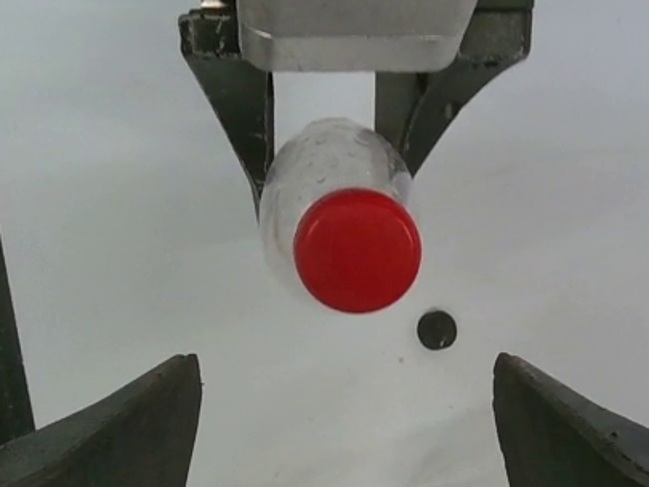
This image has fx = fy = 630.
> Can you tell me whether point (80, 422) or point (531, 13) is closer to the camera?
The closer one is point (80, 422).
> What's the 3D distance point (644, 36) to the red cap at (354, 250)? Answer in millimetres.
About 695 mm apart.
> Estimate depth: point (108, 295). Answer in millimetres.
Somewhere near 384 mm.
